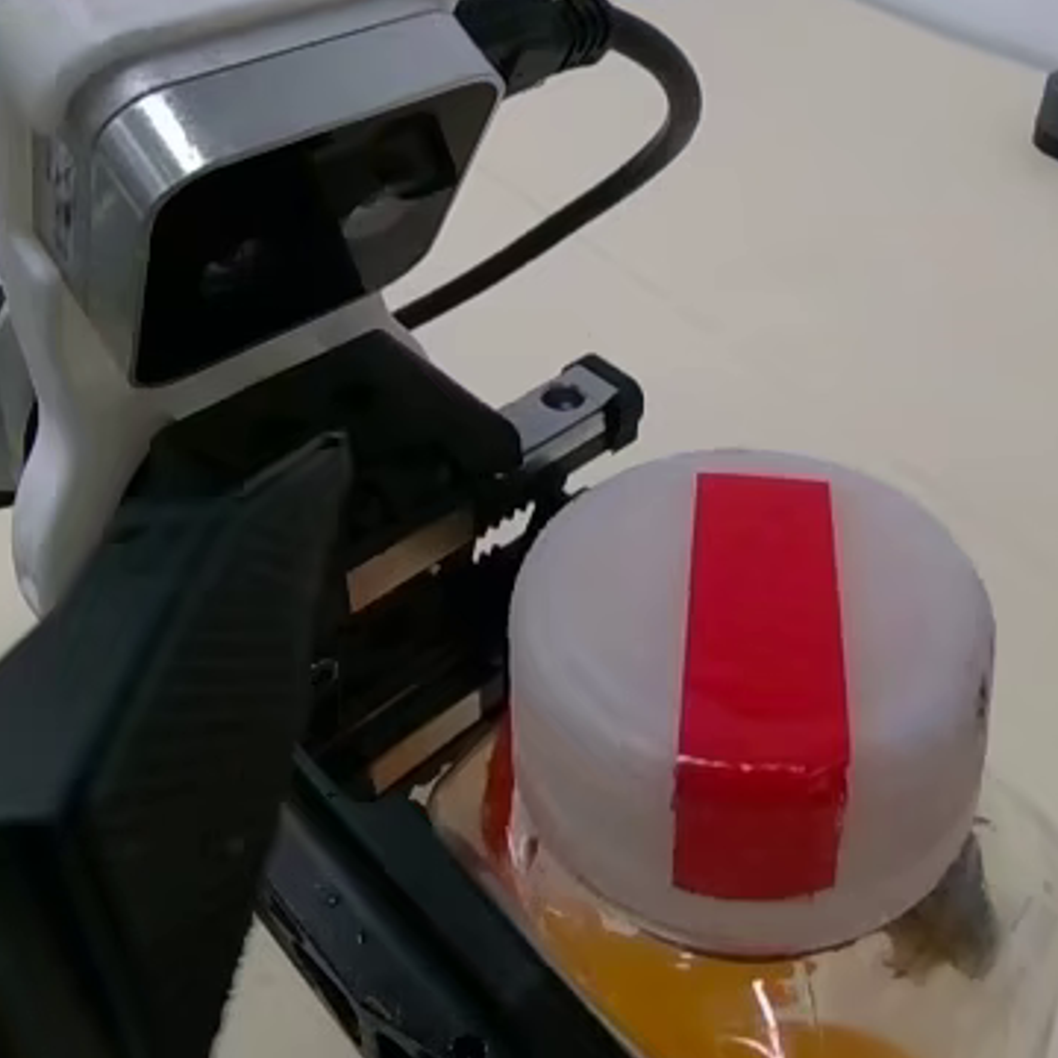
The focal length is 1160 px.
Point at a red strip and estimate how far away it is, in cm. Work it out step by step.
Location: (759, 789)
Edges: (682, 683), (844, 694)
Apparent size = √((844 - 682)² + (694 - 683)²) = 162 px
Physical size ≈ 1.2 cm
Distance from the camera = focal length × physical size / apparent size = 1160 × 1.2 / 162 = 8.6 cm
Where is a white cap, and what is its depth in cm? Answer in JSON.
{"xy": [753, 633], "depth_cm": 8.8}
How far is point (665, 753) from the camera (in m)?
0.081
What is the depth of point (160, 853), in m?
0.065
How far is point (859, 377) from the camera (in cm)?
42.6
